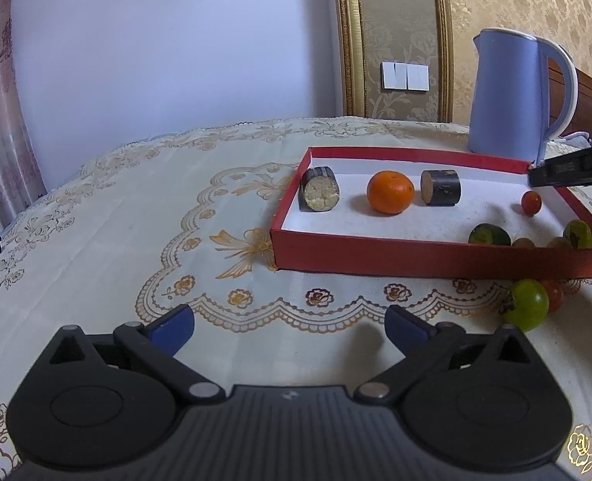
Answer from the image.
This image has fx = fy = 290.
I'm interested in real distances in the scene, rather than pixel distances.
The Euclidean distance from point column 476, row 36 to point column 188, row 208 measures 54 cm.
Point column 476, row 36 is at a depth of 34 cm.
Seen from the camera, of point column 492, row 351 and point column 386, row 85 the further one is point column 386, row 85.
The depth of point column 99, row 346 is 8 cm.
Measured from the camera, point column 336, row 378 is 14 cm away.
